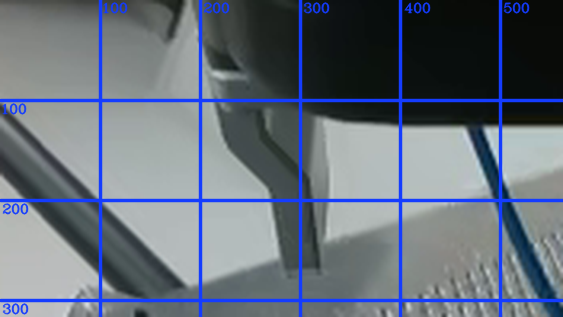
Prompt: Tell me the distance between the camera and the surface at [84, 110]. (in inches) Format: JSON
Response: {"answer_in": 78.6}

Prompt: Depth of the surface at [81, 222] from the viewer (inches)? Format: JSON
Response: {"answer_in": 22.7}

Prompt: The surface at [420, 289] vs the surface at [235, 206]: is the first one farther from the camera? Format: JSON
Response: {"answer": false}

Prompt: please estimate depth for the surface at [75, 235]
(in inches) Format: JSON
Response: {"answer_in": 22.6}

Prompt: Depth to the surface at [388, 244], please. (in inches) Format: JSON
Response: {"answer_in": 24.5}

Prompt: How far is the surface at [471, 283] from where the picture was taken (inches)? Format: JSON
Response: {"answer_in": 24.5}

